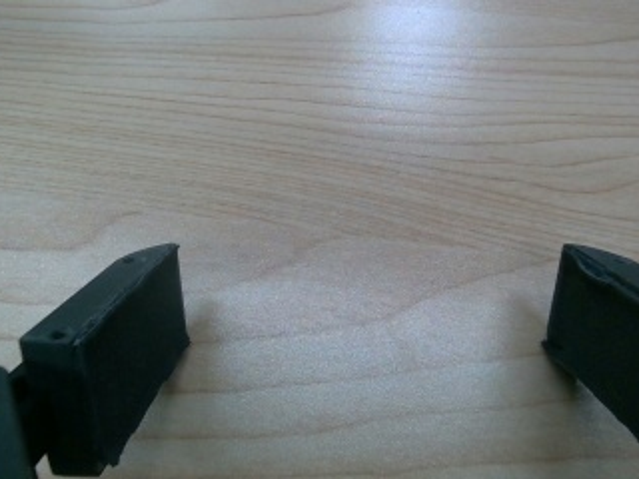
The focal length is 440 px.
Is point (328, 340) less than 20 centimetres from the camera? yes
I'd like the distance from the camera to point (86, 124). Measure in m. About 0.133 metres.
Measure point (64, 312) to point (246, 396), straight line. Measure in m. Roughly 0.045 metres in a straight line.
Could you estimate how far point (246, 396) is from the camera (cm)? 9.5 centimetres from the camera.
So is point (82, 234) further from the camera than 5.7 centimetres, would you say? yes
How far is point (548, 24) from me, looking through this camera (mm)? That's 151 millimetres.
